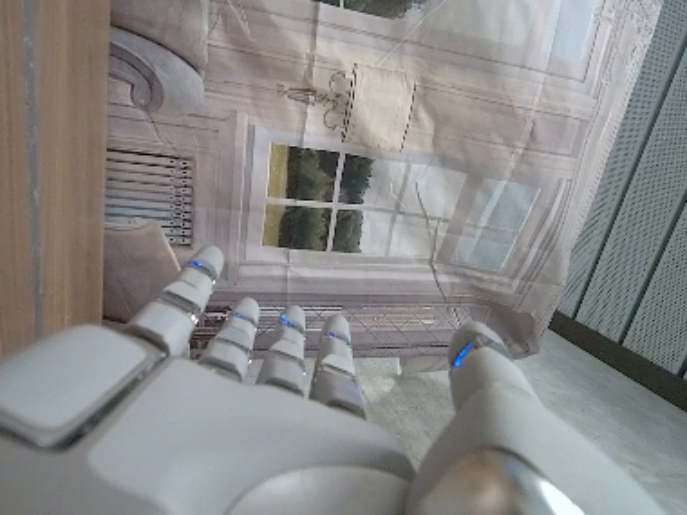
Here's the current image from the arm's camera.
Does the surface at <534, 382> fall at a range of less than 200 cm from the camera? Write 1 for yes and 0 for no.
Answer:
1
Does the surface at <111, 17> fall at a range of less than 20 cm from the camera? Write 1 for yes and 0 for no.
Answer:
0
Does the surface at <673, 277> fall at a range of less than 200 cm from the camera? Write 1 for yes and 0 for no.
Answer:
1
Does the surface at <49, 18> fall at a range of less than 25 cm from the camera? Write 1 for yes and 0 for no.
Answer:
0
